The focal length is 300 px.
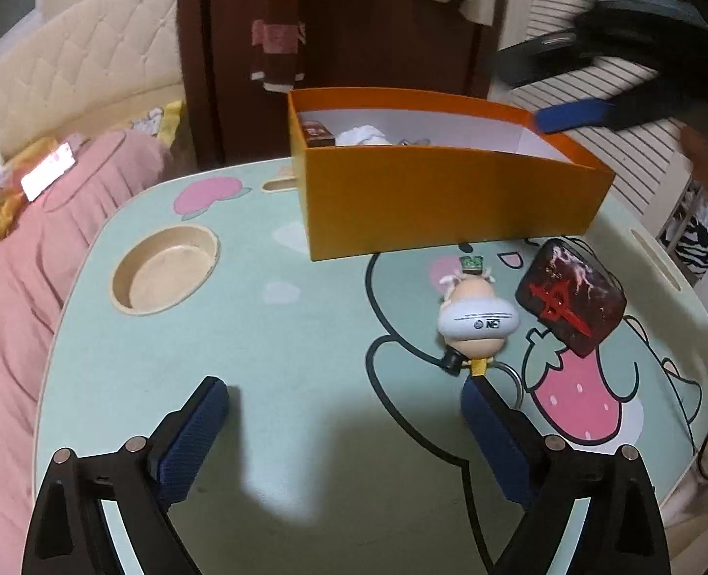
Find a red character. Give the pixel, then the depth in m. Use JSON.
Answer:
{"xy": [568, 295], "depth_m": 0.121}

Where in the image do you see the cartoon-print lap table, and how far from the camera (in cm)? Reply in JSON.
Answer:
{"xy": [296, 354], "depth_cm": 12.7}

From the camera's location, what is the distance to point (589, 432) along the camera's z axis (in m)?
0.102

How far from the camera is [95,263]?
0.158 m

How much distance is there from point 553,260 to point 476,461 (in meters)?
0.100

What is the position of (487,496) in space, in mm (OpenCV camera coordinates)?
(52, 80, 88)

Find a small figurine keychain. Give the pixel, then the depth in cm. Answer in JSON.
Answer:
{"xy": [475, 315], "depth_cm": 10.7}

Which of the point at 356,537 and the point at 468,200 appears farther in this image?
the point at 468,200

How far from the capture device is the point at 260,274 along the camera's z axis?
0.158m

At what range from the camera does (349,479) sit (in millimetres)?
93

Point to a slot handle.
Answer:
[656,260]

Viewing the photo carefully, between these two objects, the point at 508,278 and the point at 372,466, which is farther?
the point at 508,278

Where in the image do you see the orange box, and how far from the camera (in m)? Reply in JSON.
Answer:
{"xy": [443, 197], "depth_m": 0.148}

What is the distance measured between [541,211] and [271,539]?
232 millimetres

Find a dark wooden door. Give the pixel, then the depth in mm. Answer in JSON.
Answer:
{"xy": [369, 35], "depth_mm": 531}

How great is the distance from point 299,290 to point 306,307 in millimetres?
11

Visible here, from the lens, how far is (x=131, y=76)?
43.2 cm

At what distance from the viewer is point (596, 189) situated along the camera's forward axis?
16.5 centimetres

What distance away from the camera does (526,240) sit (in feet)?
0.637

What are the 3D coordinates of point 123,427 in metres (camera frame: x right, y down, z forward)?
(-0.100, 0.061, 0.093)

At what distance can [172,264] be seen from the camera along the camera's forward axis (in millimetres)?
171

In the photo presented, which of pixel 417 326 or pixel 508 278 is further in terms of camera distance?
pixel 508 278
